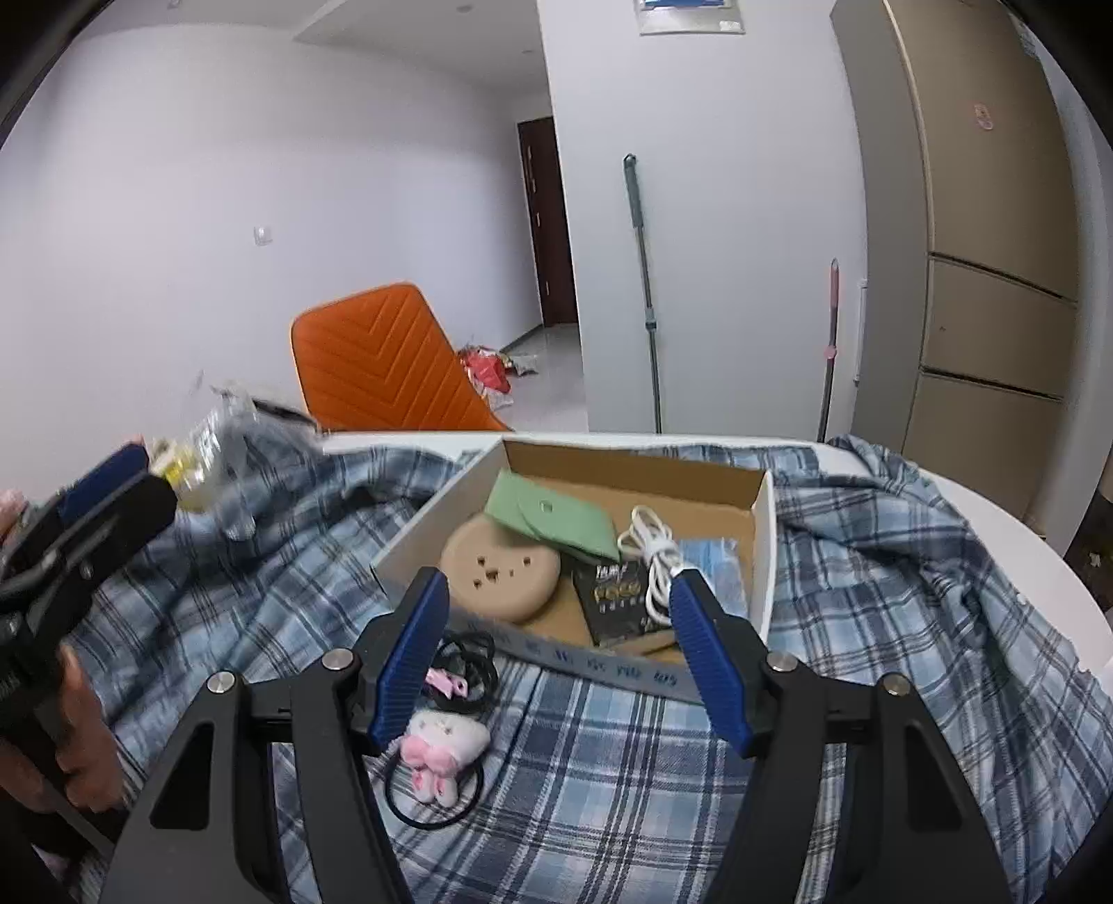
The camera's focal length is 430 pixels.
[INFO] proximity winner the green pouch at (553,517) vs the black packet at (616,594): The black packet.
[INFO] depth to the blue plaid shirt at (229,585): 28.9 centimeters.
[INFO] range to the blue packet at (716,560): 25.2 centimeters.
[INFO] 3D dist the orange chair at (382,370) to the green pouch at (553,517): 76.1 centimeters.
